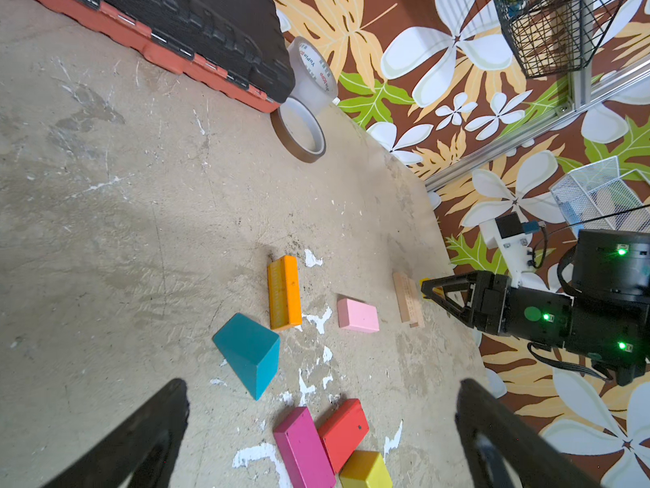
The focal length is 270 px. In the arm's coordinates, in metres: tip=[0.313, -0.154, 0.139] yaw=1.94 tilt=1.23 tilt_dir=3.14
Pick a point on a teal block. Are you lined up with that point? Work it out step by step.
Teal block: pixel (247, 343)
Going straight down, the gripper lands at: (169, 421)
Gap right in the picture: about 0.035 m
Gap up in the picture: about 0.048 m
Picture right, in the arm's axes = (cos(yaw), sin(yaw)) = (cos(1.94), sin(1.94)) = (-0.361, 0.933)
Picture up, in the arm's axes = (-sin(yaw), cos(yaw)) = (-0.933, -0.361)
Move = gap right * picture right + gap up * picture up = 0.035 * (-0.361, 0.933) + 0.048 * (-0.933, -0.361) = (-0.057, 0.015) m
New position = tip + move = (0.313, -0.154) + (-0.057, 0.015) = (0.256, -0.139) m
Distance to move = sqrt((-0.057)^2 + 0.015^2) = 0.059 m
Lined up (within 0.02 m)? 0.059 >= 0.02, so no
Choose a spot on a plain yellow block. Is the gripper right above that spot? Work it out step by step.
Plain yellow block: pixel (363, 473)
Going straight down, the gripper lands at: (169, 421)
Gap right in the picture: about 0.161 m
Gap up in the picture: about -0.031 m
Picture right, in the arm's axes = (cos(yaw), sin(yaw)) = (cos(1.94), sin(1.94)) = (-0.361, 0.933)
Picture up, in the arm's axes = (-sin(yaw), cos(yaw)) = (-0.933, -0.361)
Move = gap right * picture right + gap up * picture up = 0.161 * (-0.361, 0.933) + (-0.031) * (-0.933, -0.361) = (-0.029, 0.161) m
New position = tip + move = (0.313, -0.154) + (-0.029, 0.161) = (0.284, 0.007) m
Distance to move = sqrt((-0.029)^2 + 0.161^2) = 0.164 m
Lined up (within 0.02 m)? 0.164 >= 0.02, so no
